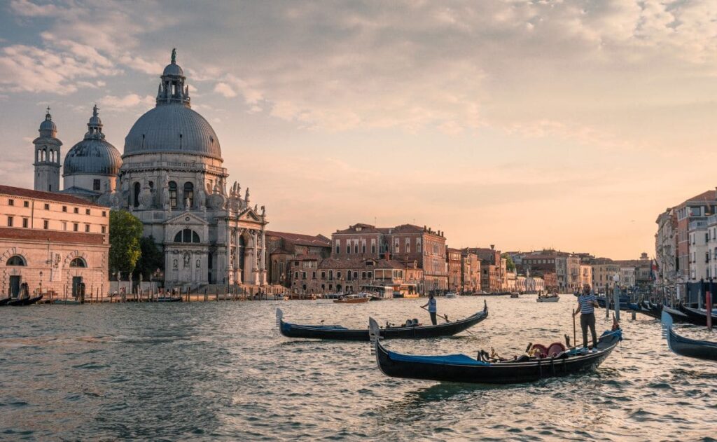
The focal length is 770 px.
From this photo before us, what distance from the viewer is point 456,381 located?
547 inches

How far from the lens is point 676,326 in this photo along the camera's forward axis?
31.2m

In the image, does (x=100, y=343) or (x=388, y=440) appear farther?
(x=100, y=343)

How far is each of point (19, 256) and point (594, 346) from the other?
4201 centimetres

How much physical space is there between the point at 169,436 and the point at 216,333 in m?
16.7

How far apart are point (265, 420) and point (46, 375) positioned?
22.3 feet

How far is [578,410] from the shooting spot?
12.5 metres

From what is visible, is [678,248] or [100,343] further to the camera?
[678,248]

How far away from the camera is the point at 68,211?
174 feet

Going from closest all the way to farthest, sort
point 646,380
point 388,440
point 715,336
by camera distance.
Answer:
point 388,440 < point 646,380 < point 715,336

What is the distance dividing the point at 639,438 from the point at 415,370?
4.21m

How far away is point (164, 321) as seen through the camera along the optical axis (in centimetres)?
3431

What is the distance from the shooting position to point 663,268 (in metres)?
67.0

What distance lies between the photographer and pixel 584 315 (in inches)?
690

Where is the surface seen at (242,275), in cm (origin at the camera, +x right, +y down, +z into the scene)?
(-1184, 558, 7819)

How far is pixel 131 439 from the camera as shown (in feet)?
34.4

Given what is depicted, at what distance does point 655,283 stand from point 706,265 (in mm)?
21997

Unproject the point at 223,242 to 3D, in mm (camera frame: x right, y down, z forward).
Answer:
(-13219, 2060, 75062)

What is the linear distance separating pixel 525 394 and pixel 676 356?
8.13 meters

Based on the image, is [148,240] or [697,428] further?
[148,240]

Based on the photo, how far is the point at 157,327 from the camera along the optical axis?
30.1 metres

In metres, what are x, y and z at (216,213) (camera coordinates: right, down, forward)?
(-14.23, -0.70, 76.44)

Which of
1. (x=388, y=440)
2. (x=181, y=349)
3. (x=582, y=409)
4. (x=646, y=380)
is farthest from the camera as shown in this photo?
(x=181, y=349)
